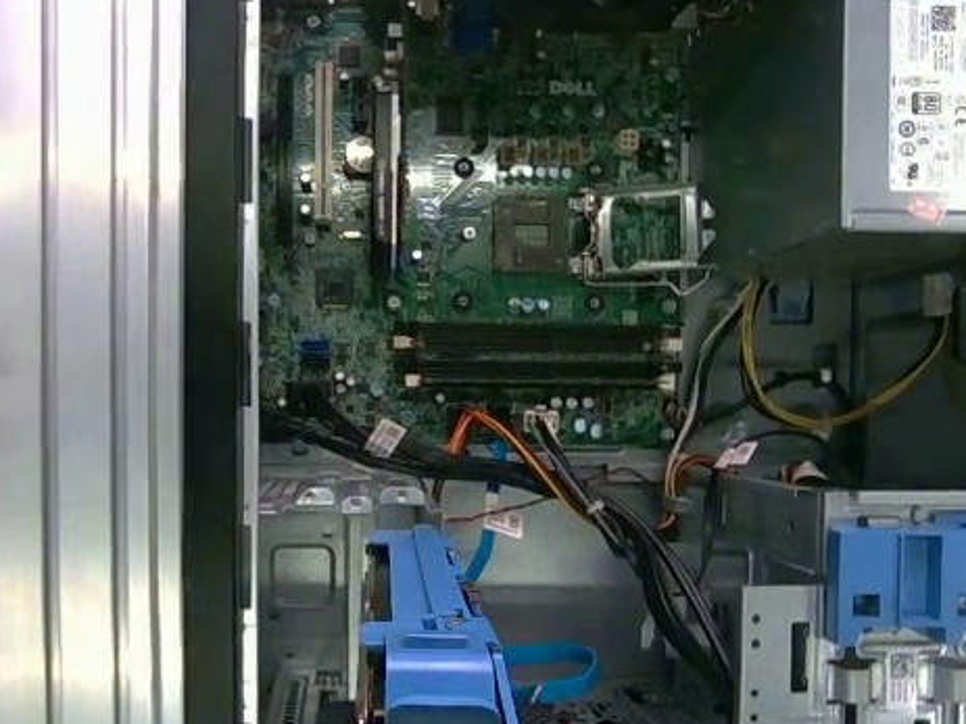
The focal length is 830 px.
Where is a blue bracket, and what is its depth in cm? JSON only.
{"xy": [946, 578], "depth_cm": 32.2}
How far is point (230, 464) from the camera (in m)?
0.31
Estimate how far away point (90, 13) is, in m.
0.47
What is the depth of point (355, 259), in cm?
46.6
